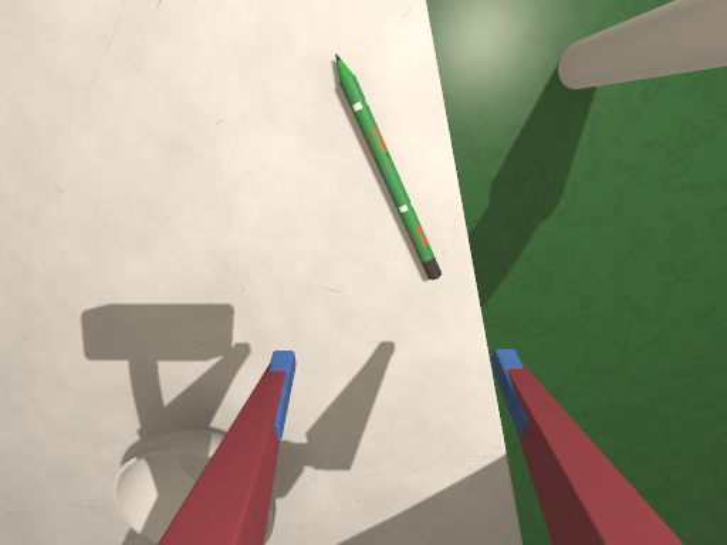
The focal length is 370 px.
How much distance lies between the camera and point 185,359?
0.870 feet

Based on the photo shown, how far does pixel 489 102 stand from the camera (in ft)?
2.61

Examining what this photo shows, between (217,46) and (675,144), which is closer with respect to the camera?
(217,46)

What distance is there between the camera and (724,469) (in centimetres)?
113.4

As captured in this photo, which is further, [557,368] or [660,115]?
[557,368]

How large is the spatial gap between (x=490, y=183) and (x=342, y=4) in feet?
2.48

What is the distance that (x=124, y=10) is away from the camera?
7.19 inches

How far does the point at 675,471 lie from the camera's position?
3.786ft

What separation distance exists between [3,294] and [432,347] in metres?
0.30

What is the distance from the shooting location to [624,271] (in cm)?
91.8

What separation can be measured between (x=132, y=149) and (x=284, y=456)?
243 millimetres

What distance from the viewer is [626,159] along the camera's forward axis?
0.82 m

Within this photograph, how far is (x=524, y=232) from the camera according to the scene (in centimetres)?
89.9

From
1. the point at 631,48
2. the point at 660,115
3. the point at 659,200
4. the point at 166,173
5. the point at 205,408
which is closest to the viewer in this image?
the point at 166,173

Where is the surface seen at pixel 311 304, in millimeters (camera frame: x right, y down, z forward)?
(-34, 21, 239)

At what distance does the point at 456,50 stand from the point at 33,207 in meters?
0.79

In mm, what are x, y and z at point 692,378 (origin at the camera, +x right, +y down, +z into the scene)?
(911, 293, 1019)
